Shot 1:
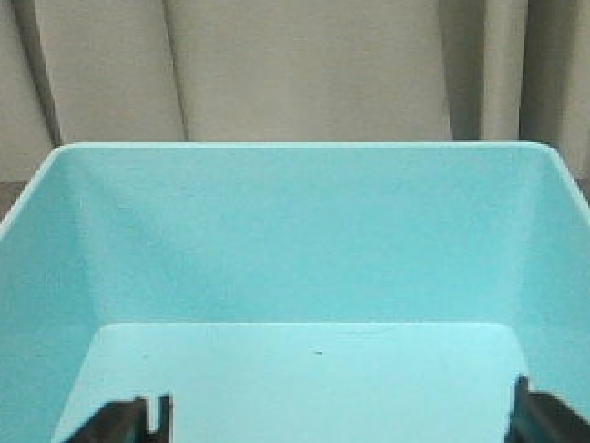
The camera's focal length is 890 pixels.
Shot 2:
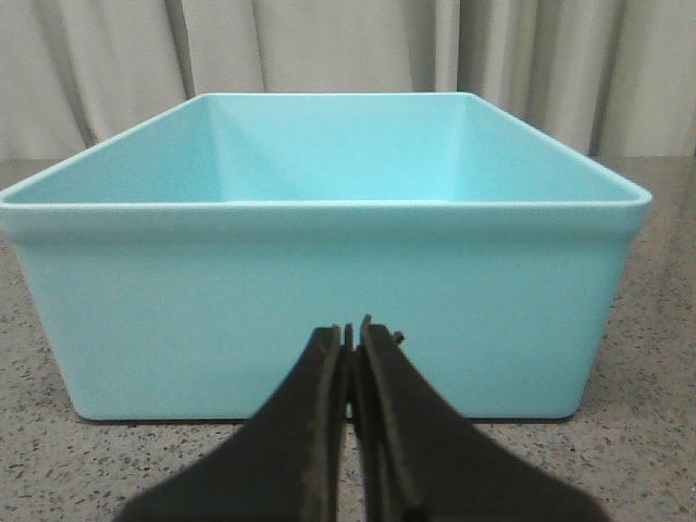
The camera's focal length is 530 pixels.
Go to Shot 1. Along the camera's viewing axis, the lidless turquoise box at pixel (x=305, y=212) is 17.5 inches out.
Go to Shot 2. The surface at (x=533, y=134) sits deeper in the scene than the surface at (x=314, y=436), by 9.1 inches.
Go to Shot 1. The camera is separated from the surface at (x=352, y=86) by 24.1 inches.
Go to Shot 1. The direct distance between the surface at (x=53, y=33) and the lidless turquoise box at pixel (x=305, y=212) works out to 9.6 inches.
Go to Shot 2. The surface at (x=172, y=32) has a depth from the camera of 24.9 inches.
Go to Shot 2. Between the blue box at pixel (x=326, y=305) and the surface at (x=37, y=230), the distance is 4.2 inches.
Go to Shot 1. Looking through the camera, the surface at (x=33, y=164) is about 25.3 inches away.
